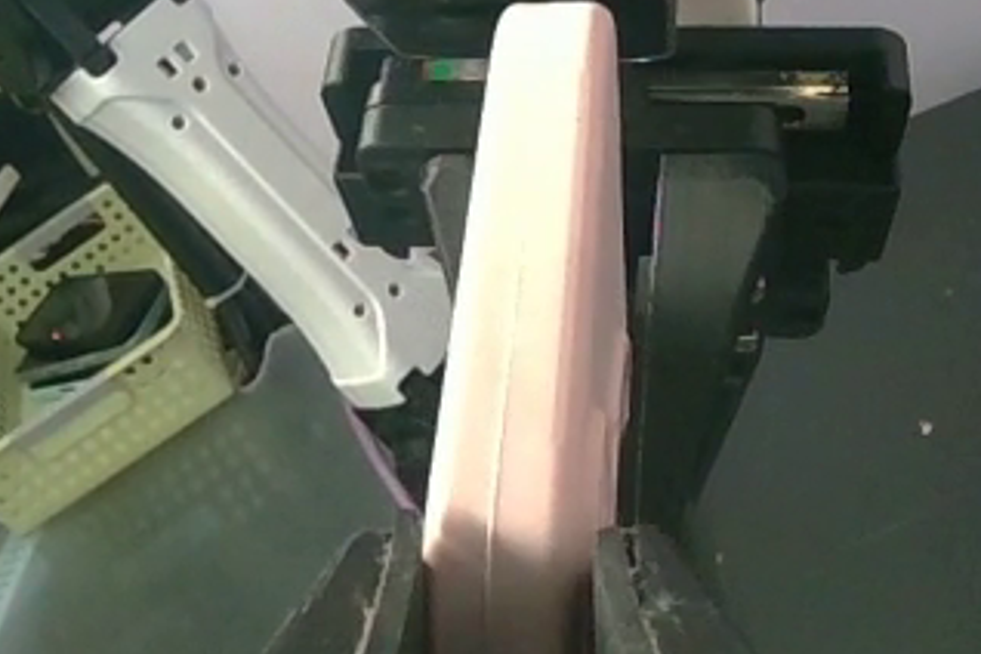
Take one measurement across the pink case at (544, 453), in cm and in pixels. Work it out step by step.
Real size ≈ 1.5 cm
Opposite edges: (435, 447), (614, 457)
Size in pixels = √((614 − 435)² + (457 − 447)²) = 179 px
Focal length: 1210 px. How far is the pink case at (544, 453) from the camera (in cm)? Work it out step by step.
Depth = focal length × real size / size in pixels = 1210 × 1.5 / 179 = 10.1 cm
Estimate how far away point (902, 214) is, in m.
0.69
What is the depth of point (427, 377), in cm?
52.4
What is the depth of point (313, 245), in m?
0.51
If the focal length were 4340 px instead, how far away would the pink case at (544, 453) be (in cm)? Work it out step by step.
Depth = focal length × real size / size in pixels = 4340 × 1.5 / 179 = 36.4 cm
